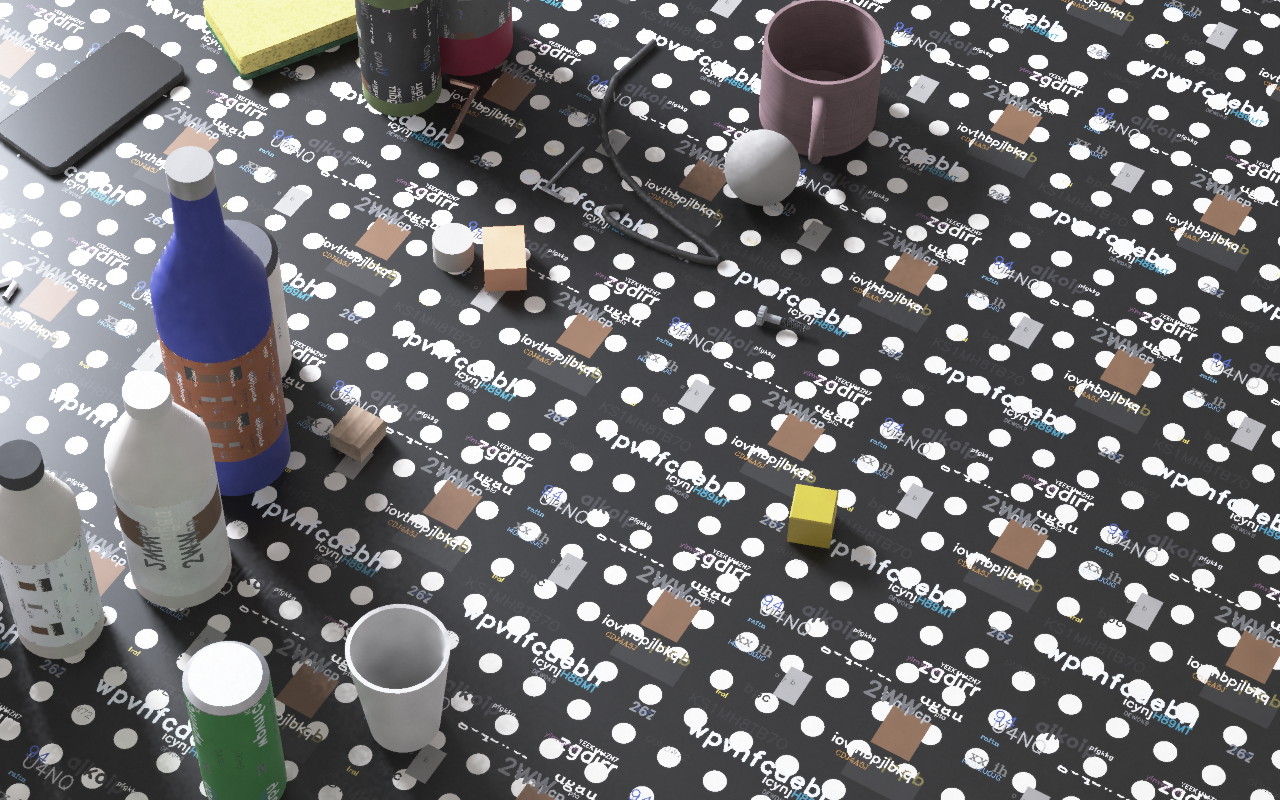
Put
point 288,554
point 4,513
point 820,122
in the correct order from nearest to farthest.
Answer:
point 4,513 → point 288,554 → point 820,122

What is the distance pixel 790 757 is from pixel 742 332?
0.353 m

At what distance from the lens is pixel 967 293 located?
2110 millimetres

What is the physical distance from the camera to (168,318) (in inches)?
72.70

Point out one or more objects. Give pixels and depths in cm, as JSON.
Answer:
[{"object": "ball", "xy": [762, 167], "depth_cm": 211.5}, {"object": "block", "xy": [357, 433], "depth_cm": 200.4}]

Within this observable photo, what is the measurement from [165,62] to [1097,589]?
828 mm

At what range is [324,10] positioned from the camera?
88.13 inches

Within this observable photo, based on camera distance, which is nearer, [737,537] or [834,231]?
[737,537]

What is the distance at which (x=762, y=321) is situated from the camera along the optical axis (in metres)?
2.084

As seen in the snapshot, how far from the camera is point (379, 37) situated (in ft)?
7.024

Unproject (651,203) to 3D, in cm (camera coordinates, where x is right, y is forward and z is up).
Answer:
(0.9, 215.1, 14.7)

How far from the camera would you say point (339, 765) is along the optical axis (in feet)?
6.115

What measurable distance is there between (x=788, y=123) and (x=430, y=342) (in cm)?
32.6

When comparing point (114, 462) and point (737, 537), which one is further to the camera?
point (737, 537)

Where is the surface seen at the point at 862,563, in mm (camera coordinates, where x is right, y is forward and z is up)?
(152, 1965, -112)

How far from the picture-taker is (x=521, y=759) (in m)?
1.869

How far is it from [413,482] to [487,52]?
0.395 metres

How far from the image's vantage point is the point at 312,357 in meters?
2.065
